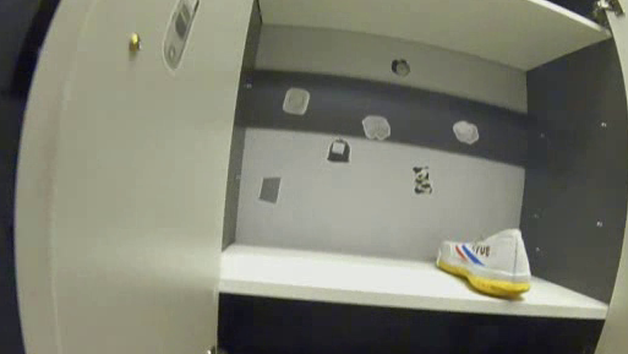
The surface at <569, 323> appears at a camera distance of 42.8 cm.
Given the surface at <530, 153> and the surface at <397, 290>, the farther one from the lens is the surface at <530, 153>.
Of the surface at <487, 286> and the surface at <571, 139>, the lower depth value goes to the surface at <487, 286>.
